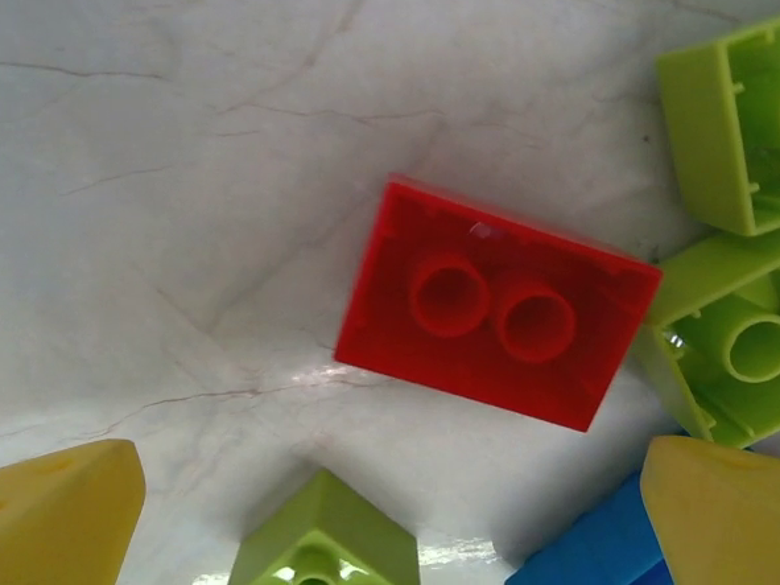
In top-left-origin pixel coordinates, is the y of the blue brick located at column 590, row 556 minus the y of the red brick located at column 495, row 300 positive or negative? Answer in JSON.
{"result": "positive"}

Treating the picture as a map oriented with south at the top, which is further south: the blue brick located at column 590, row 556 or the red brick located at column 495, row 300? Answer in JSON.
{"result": "the red brick"}

